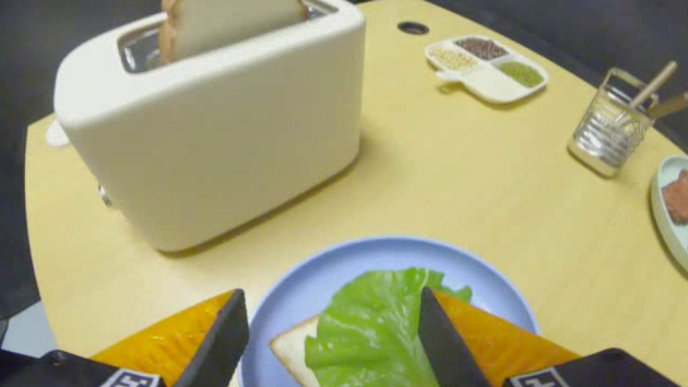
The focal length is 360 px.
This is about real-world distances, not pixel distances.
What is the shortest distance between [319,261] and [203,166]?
107 mm

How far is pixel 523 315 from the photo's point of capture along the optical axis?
8.54 inches

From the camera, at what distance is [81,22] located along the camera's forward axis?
16.04 inches

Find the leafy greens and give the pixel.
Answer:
[366,350]

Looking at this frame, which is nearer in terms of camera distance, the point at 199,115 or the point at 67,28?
the point at 199,115

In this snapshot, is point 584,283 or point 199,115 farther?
point 584,283

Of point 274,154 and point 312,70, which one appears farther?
point 274,154

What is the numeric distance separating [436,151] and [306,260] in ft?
0.66

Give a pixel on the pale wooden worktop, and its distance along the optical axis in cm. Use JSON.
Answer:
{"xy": [467, 180], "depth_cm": 33.8}

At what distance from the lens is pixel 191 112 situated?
0.18m

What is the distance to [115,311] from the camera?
23.7cm

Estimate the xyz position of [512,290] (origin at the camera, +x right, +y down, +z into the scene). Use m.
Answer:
(0.118, 0.081, 0.225)

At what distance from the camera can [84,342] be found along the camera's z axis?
0.21 m

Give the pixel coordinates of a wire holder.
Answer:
(607, 131)

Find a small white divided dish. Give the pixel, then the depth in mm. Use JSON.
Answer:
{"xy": [487, 68], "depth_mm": 439}

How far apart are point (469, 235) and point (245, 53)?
0.801 feet

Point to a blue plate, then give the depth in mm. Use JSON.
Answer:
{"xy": [292, 295], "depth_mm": 239}

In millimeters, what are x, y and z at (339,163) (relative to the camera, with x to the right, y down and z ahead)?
(-4, -30, 313)

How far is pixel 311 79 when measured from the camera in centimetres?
21.5

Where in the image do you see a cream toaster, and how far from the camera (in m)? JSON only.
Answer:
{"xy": [211, 126], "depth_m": 0.193}

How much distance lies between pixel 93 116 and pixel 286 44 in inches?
4.57

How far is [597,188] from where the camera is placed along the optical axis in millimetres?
330

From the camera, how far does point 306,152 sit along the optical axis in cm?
27.0
